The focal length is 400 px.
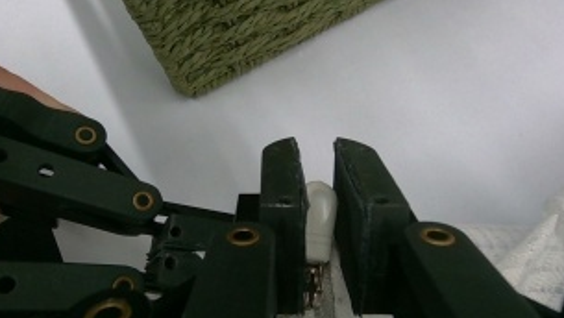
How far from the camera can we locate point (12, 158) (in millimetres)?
90

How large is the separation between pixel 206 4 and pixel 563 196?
163 millimetres

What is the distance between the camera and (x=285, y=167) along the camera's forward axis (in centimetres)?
8.7

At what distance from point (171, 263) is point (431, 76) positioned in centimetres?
15.0

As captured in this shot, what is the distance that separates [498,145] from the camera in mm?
176

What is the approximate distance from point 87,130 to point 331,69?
124mm

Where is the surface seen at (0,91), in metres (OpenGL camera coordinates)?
(-0.064, 0.015, -0.090)

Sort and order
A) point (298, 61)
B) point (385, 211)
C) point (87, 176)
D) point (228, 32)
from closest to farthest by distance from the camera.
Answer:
point (385, 211) < point (87, 176) < point (228, 32) < point (298, 61)

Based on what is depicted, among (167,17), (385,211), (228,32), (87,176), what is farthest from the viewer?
(228,32)

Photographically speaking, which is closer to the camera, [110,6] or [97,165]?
[97,165]

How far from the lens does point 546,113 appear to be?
0.179 metres

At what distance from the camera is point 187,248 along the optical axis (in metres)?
0.101

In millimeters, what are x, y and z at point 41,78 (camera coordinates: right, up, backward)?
(-123, 41, -203)

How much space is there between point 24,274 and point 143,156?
11.5 cm

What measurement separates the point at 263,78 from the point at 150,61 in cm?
5.9

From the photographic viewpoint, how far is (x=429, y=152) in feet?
0.583

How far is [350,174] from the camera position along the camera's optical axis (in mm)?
84

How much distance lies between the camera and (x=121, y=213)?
98 mm

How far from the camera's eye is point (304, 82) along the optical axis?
193 millimetres

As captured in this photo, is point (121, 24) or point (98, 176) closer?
point (98, 176)

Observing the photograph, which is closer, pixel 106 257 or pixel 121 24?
pixel 106 257

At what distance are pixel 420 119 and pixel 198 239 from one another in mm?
126

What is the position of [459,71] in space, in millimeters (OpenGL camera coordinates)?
(84, 42, -189)
